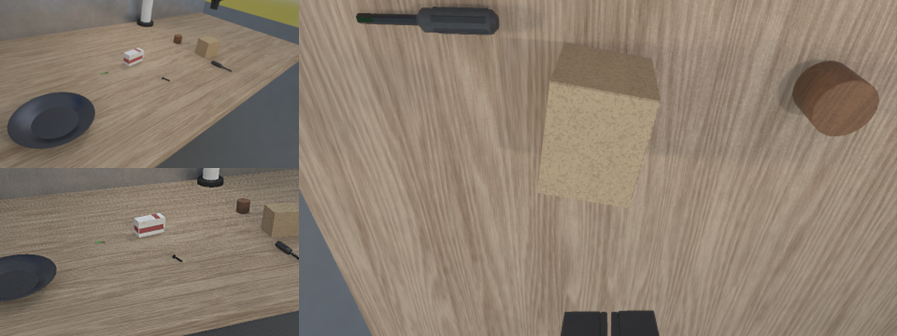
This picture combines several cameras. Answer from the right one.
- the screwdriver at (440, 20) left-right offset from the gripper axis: left 0.09 m
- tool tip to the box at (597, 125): 0.12 m
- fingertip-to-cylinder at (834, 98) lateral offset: right 0.13 m
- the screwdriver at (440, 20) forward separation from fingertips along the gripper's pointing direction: 0.17 m
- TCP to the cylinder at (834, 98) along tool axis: 0.14 m
